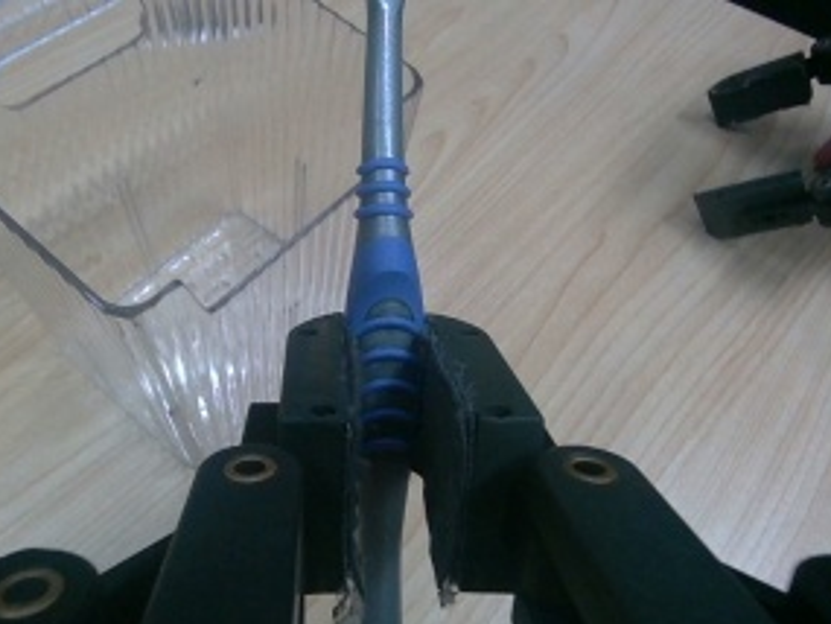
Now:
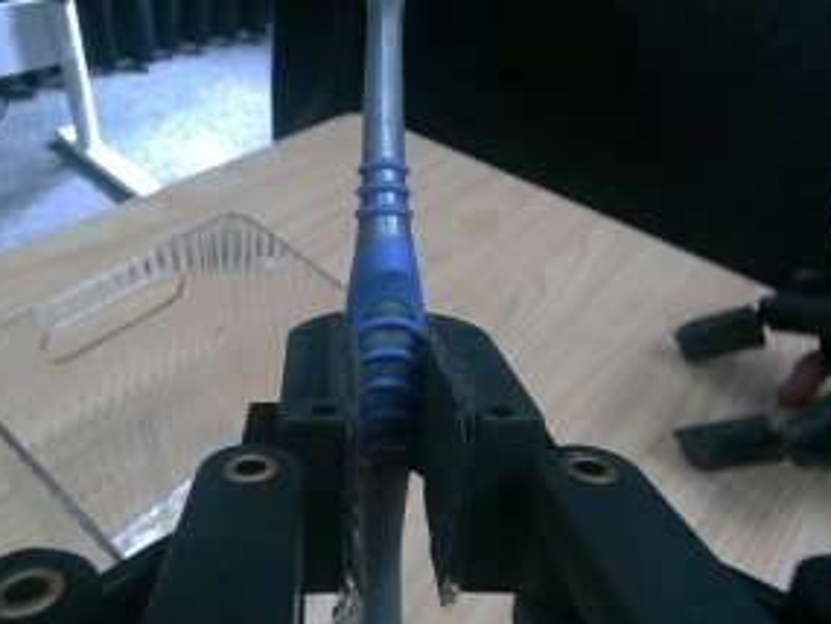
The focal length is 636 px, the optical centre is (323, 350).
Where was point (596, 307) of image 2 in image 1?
[623, 68]
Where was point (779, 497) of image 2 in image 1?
[799, 263]
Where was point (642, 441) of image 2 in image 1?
[660, 210]
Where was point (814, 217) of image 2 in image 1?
out of view
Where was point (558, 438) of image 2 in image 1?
[569, 208]
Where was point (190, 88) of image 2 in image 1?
out of view
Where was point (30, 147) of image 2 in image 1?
out of view
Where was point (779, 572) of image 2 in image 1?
[786, 335]
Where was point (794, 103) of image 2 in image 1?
out of view
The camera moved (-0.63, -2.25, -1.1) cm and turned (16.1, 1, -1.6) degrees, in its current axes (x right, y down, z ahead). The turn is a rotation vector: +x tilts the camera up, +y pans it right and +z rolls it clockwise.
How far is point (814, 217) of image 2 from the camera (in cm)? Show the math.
In image 1: out of view, so can't triangulate
Estimated depth: about 98.3 cm
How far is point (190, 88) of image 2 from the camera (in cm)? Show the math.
In image 1: out of view, so can't triangulate
Estimated depth: about 206.5 cm
